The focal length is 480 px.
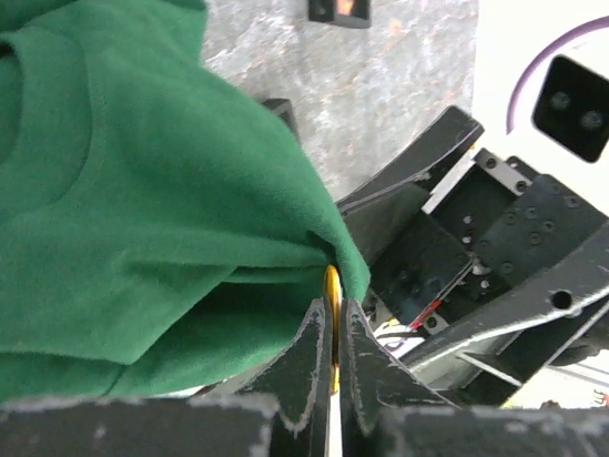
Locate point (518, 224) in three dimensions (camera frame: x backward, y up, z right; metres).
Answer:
(-0.215, 0.002, 0.099)

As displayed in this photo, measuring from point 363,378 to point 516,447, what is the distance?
0.05m

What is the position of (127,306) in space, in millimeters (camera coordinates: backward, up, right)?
(-152, -24, -55)

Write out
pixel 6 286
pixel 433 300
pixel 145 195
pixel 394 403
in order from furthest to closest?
pixel 433 300
pixel 145 195
pixel 6 286
pixel 394 403

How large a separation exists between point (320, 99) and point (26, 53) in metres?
0.29

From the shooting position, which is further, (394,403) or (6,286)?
(6,286)

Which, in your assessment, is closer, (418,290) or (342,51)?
(418,290)

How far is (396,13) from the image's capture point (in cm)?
51.6

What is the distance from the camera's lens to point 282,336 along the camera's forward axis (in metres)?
0.18

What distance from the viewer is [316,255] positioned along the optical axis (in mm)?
160

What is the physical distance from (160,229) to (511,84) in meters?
0.72

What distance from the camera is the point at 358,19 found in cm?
43.8

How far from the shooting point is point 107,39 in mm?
198

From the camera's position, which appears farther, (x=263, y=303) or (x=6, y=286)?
(x=263, y=303)

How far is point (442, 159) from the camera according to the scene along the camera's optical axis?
0.736 feet

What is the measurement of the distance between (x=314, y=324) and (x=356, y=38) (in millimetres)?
416

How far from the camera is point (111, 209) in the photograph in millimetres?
164

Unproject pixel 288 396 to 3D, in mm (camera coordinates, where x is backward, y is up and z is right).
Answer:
(-73, -26, -2)

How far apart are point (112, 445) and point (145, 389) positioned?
0.497ft

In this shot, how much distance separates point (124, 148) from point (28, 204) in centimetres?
3.5

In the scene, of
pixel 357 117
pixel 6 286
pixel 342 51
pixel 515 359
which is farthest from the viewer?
pixel 357 117

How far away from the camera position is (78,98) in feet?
0.58

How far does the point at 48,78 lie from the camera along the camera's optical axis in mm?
180
